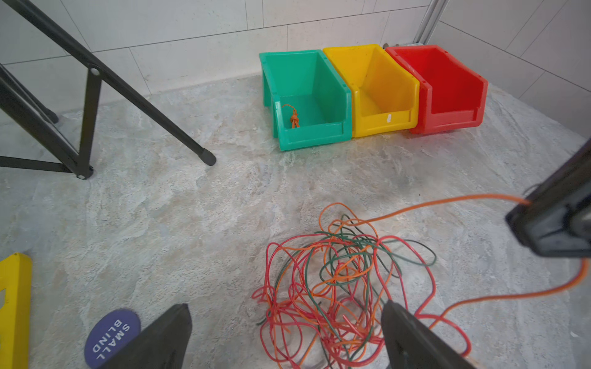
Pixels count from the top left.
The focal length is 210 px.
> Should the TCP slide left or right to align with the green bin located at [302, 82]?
That's right.
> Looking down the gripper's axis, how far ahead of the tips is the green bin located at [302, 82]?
Close to 406 mm.
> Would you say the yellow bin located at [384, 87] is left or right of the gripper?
It's right for the yellow bin located at [384, 87].
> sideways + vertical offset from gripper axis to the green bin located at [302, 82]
The sideways and vertical offset from the gripper's axis to the green bin located at [302, 82] is 31 mm to the right and 88 mm up.
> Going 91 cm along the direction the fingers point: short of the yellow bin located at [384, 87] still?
nope
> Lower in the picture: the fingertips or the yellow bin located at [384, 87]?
In the picture, the fingertips appear lower than the yellow bin located at [384, 87].
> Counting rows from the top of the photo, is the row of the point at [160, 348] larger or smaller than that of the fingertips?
The row number is larger for the point at [160, 348].
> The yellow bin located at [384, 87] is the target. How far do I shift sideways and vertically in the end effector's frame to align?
You'd move 191 mm to the right and 79 mm up.
